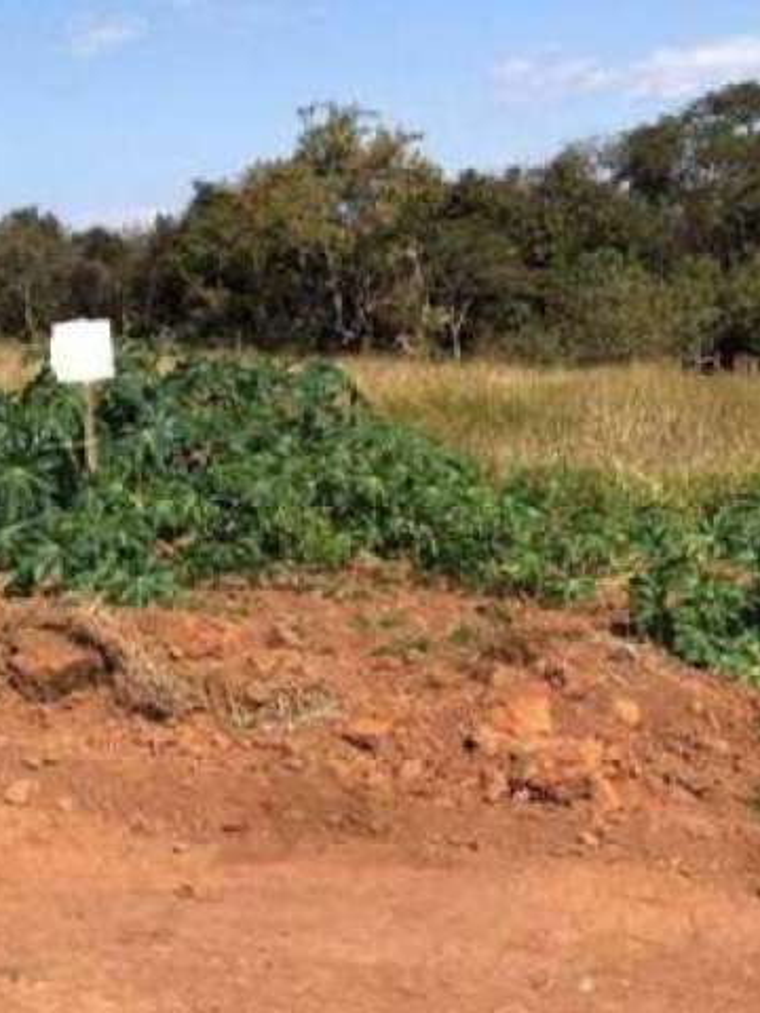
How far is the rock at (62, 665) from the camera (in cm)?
621.1
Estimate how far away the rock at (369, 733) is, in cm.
577.7
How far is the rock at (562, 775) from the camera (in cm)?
551.2
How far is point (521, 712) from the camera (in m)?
5.80
